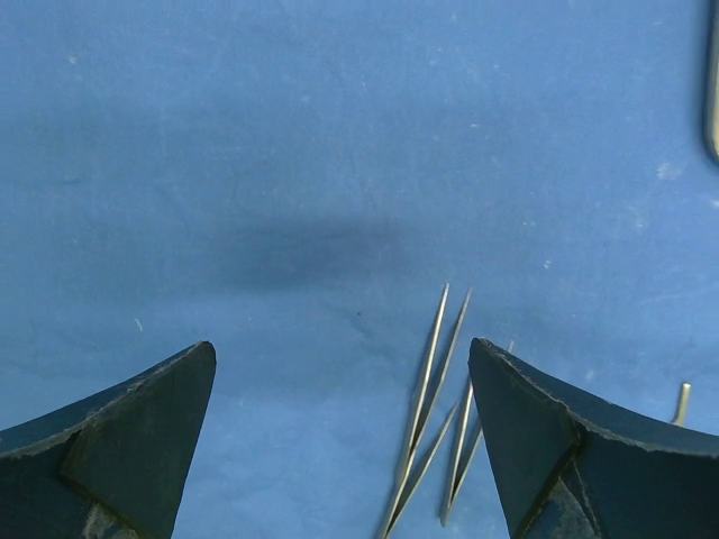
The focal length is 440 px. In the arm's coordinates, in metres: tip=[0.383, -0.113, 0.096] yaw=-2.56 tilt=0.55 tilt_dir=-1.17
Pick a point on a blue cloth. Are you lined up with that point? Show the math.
Blue cloth: pixel (263, 179)
Going straight down, the gripper lands at: (332, 282)
Error right in the image ≈ -0.030 m
Error up in the image ≈ 0.049 m
Image right, in the arm's axes = (cos(yaw), sin(yaw)) = (cos(-2.56), sin(-2.56)) = (-0.836, -0.549)
Image up, in the arm's axes = (-sin(yaw), cos(yaw)) = (0.549, -0.836)
Move = error right × image right + error up × image up = -0.030 × (-0.836, -0.549) + 0.049 × (0.549, -0.836) = (0.052, -0.024) m
New position = tip + move = (0.383, -0.113) + (0.052, -0.024) = (0.435, -0.137) m
Distance to move = √(0.052² + (-0.024)²) = 0.057 m
Lined up (within 0.02 m)? 0.057 ≥ 0.02, so no
